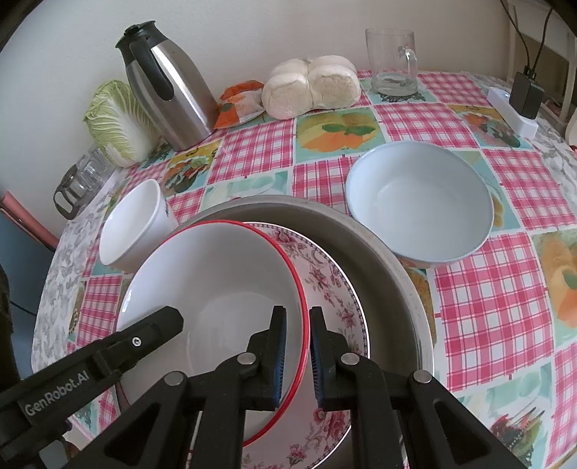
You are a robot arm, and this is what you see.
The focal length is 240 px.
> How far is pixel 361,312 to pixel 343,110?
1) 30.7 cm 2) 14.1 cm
1
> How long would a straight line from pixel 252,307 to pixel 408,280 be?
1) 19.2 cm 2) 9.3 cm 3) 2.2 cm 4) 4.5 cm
2
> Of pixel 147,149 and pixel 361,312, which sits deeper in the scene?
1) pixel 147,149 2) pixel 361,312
1
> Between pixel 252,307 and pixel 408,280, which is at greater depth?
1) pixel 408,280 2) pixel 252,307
2
